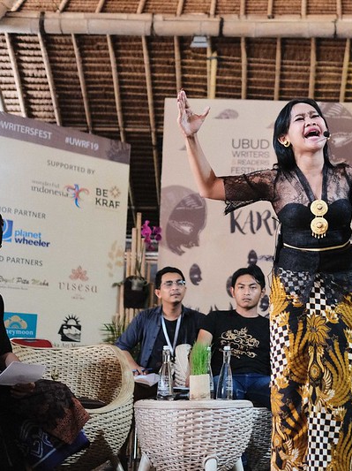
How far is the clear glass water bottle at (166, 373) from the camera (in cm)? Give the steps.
Edges: (165, 345), (165, 400)
True span ≈ 24.0 cm
Span in pixels = 400 − 345 = 55 px
Focal length ≈ 790 px
Depth = focal length × true span ÷ span in pixels = 790 × 24.0 ÷ 55 = 344.7 cm
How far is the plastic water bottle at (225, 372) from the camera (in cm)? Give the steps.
Edges: (224, 346), (224, 399)
True span ≈ 24.1 cm
Span in pixels = 399 − 346 = 53 px
Depth = focal length × true span ÷ span in pixels = 790 × 24.1 ÷ 53 = 359.2 cm
